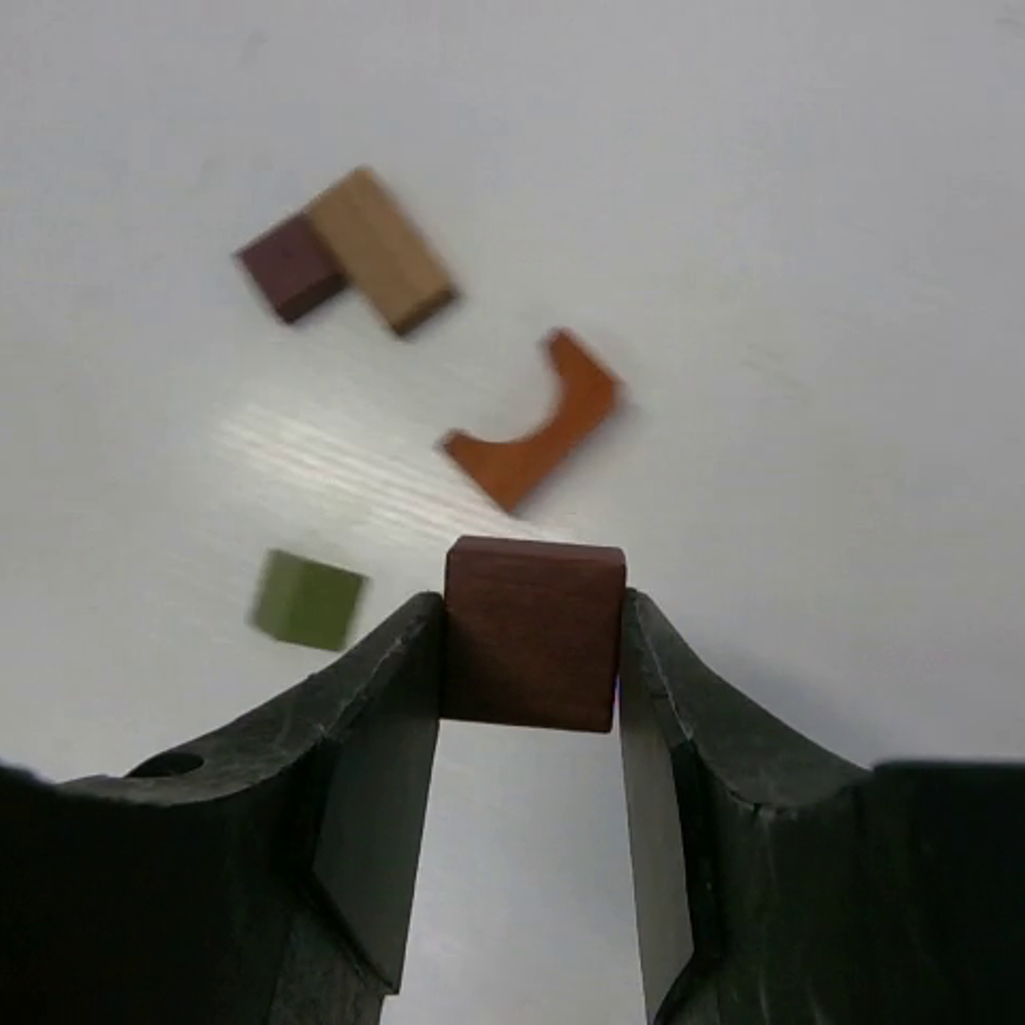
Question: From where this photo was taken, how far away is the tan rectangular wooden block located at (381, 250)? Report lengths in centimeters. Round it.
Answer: 31 cm

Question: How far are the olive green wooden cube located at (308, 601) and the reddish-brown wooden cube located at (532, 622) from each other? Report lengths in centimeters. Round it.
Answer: 17 cm

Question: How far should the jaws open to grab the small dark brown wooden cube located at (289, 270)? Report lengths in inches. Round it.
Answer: 1 in

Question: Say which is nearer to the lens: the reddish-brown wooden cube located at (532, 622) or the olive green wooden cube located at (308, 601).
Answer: the reddish-brown wooden cube

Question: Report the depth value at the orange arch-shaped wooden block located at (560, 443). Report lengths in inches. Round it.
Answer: 11 in

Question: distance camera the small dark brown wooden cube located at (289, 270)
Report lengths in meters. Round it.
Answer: 0.31 m

